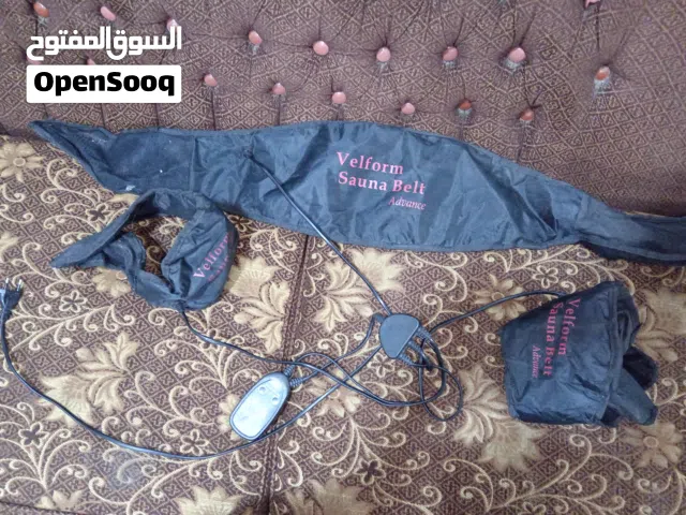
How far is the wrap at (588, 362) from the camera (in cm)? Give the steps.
Edges: (502, 361), (654, 362)
Physical size ~ 21.8 cm
Size in the image = sqrt((654 - 502)**2 + (362 - 361)**2) = 152 px
Focal length ~ 540 px
Depth = focal length * physical size / size in the image = 540 * 21.8 / 152 = 77.4 cm
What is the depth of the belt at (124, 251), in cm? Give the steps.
Edges: (52, 259), (233, 259)
Physical size ~ 27.2 cm
Size in the image = 233 - 52 = 181 px
Depth = focal length * physical size / size in the image = 540 * 27.2 / 181 = 81.1 cm
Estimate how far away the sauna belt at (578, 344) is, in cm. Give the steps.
Edges: (503, 365), (656, 366)
Physical size ~ 22.0 cm
Size in the image = sqrt((656 - 503)**2 + (366 - 365)**2) = 153 px
Depth = focal length * physical size / size in the image = 540 * 22.0 / 153 = 77.6 cm
